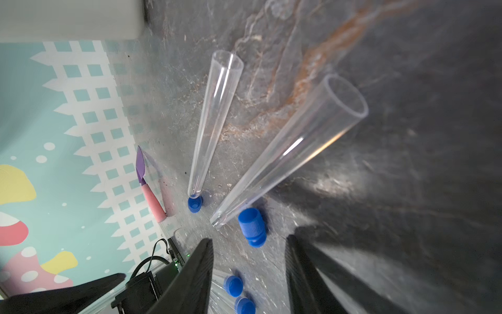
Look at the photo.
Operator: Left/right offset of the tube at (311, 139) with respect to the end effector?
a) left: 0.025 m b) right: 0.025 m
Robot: b
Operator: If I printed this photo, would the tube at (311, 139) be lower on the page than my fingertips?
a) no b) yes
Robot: a
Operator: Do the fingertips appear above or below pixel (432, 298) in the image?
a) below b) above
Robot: b
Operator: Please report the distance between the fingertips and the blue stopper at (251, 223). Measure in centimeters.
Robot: 1.5 cm
